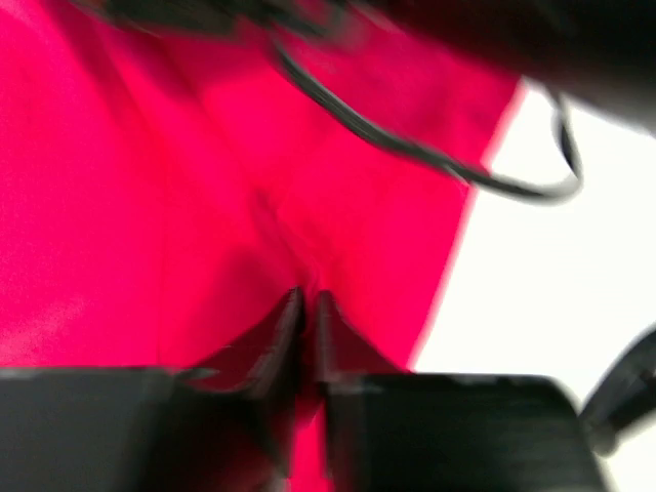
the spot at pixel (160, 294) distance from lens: 16 cm
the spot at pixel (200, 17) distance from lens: 11 cm
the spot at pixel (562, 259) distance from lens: 21 cm
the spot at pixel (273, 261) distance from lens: 17 cm
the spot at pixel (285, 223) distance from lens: 17 cm
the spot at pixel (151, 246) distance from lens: 15 cm
